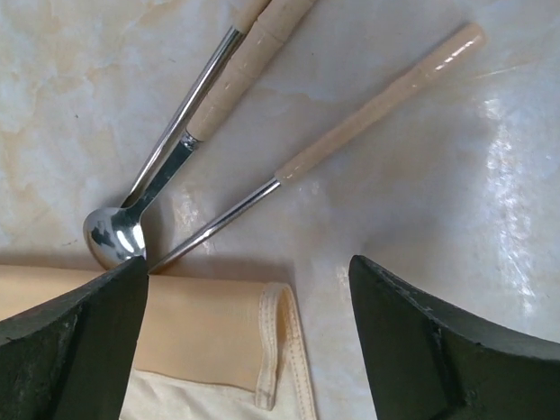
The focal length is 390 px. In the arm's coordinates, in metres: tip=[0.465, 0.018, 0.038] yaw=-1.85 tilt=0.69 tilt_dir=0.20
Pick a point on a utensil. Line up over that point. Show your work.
Utensil: pixel (466, 41)
Where the gripper would land: (264, 248)
Gap right in the picture ~ 0.067 m
Gap up in the picture ~ 0.078 m
Picture right, in the arm's axes = (cos(yaw), sin(yaw)) = (cos(-1.85), sin(-1.85)) = (-0.276, -0.961)
Picture up, in the arm's axes = (-sin(yaw), cos(yaw)) = (0.961, -0.276)
Move = gap right * picture right + gap up * picture up = 0.067 * (-0.276, -0.961) + 0.078 * (0.961, -0.276) = (0.056, -0.086) m
Goal = tip + move = (0.465, 0.018) + (0.056, -0.086) = (0.521, -0.068) m
Distance to move = sqrt(0.056**2 + (-0.086)**2) = 0.103 m
Lined up to begin with (within 0.02 m)? 0.103 >= 0.02, so no
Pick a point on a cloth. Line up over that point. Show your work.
Cloth: pixel (220, 372)
Where the gripper would land: (264, 248)
Gap right in the picture ~ -0.021 m
Gap up in the picture ~ -0.067 m
Picture right, in the arm's axes = (cos(yaw), sin(yaw)) = (cos(-1.85), sin(-1.85)) = (-0.276, -0.961)
Picture up, in the arm's axes = (-sin(yaw), cos(yaw)) = (0.961, -0.276)
Move = gap right * picture right + gap up * picture up = -0.021 * (-0.276, -0.961) + (-0.067) * (0.961, -0.276) = (-0.059, 0.039) m
Goal = tip + move = (0.465, 0.018) + (-0.059, 0.039) = (0.406, 0.057) m
Distance to move = sqrt((-0.059)**2 + 0.039**2) = 0.071 m
Lined up to begin with (within 0.02 m)? 0.071 >= 0.02, so no
